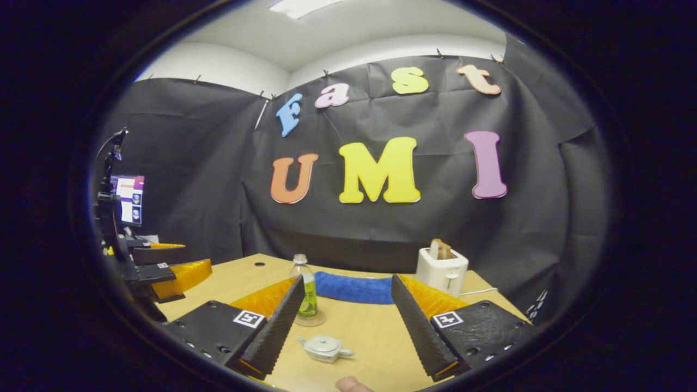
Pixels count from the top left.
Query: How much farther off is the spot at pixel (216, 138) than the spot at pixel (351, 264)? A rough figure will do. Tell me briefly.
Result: by 149 mm
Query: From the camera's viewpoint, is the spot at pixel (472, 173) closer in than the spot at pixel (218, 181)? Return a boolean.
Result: true
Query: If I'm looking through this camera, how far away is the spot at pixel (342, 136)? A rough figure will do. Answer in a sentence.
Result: It's roughly 819 mm from the lens.
